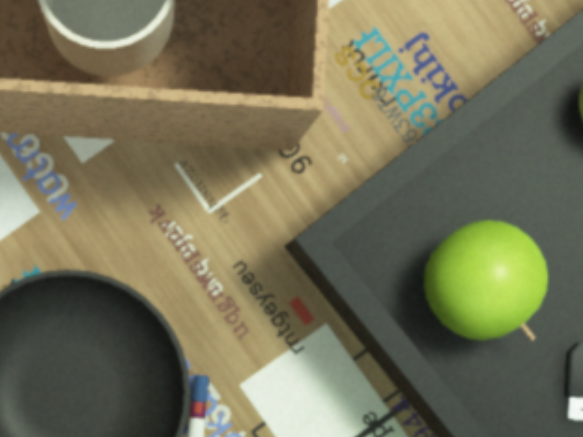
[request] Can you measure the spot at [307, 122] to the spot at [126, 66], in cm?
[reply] Roughly 13.6 centimeters.
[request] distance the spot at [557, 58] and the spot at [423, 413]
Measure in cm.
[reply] Roughly 20.0 centimeters.
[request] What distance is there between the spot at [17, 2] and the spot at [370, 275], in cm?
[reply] Roughly 24.9 centimeters.
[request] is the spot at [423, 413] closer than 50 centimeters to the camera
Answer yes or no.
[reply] No.
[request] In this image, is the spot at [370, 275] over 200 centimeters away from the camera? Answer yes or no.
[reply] No.
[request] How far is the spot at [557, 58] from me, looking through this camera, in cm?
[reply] Roughly 87.7 centimeters.
